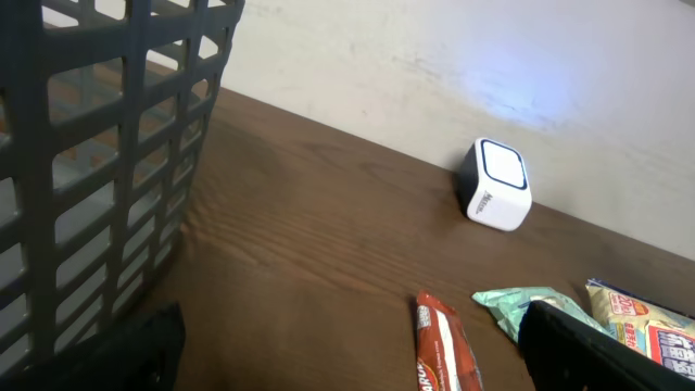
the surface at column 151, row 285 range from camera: 26.0 cm
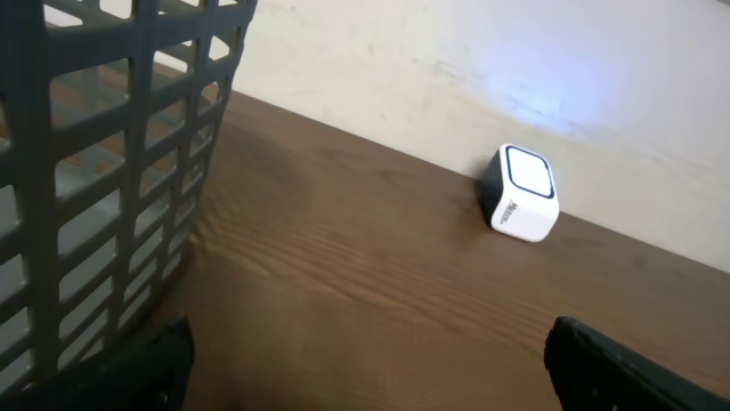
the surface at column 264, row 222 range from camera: 36.1 cm
